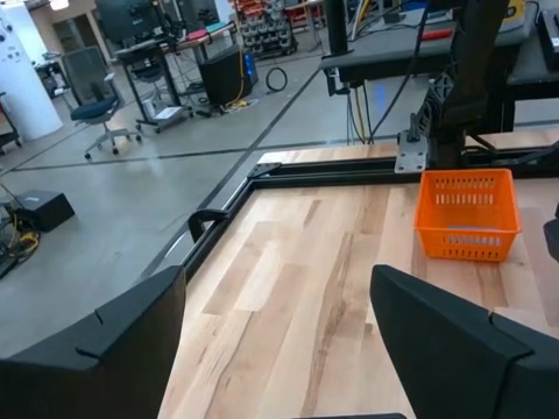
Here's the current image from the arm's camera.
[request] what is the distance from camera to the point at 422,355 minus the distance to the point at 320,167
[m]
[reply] Approx. -0.71 m.
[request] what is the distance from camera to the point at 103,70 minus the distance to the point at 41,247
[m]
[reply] Approx. 1.53 m.
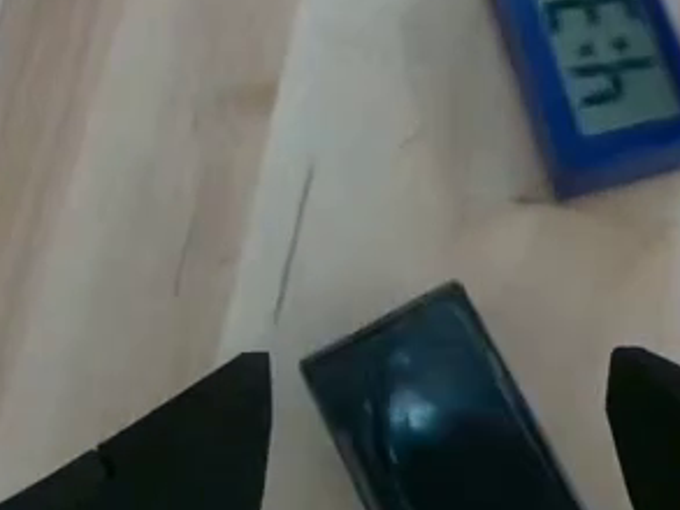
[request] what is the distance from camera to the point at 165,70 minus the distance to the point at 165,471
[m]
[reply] Approx. 0.11 m.
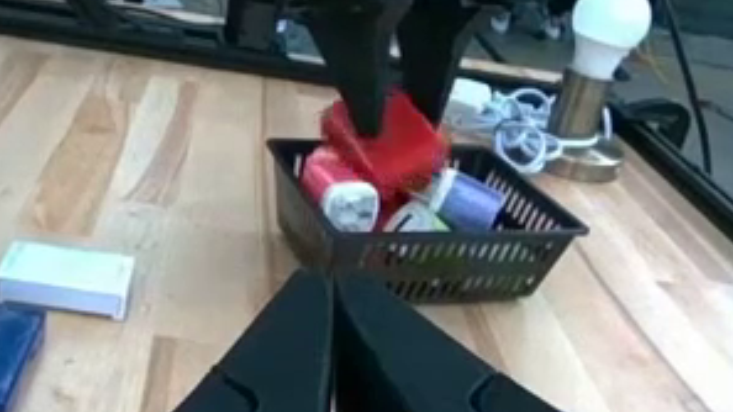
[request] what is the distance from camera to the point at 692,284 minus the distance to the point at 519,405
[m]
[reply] Approx. 0.48 m.
